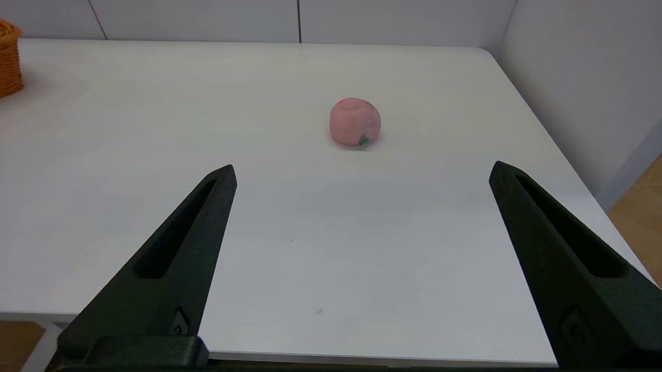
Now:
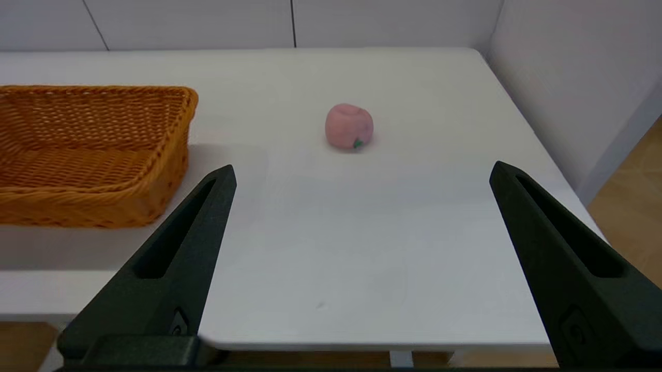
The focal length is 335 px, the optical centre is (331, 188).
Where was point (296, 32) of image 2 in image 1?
[301, 28]
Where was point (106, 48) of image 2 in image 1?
[105, 37]
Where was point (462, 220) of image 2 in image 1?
[474, 225]
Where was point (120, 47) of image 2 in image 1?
[120, 38]
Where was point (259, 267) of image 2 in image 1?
[253, 268]
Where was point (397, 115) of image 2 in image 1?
[406, 113]
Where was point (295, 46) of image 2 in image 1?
[300, 42]
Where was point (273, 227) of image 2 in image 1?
[271, 225]
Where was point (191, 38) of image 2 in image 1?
[193, 30]
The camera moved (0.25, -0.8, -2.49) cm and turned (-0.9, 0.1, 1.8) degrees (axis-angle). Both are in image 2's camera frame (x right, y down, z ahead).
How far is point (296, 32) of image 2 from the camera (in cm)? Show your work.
Match in image 1: (301, 28)
Lens distortion: small
With the camera's turn undone = (301, 28) rotated by (0.9, -0.1, -1.8) degrees = (295, 23)
Shift in y = 23 - 32 = -9 px, too small to triangulate
Depth by eye: about 64.5 cm
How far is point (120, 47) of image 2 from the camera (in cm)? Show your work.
Match in image 1: (120, 38)
Lens distortion: small
With the camera's turn undone = (120, 38) rotated by (0.9, -0.1, -1.8) degrees = (113, 38)
Shift in y = 38 - 47 = -9 px, too small to triangulate
Depth by eye: about 67.1 cm
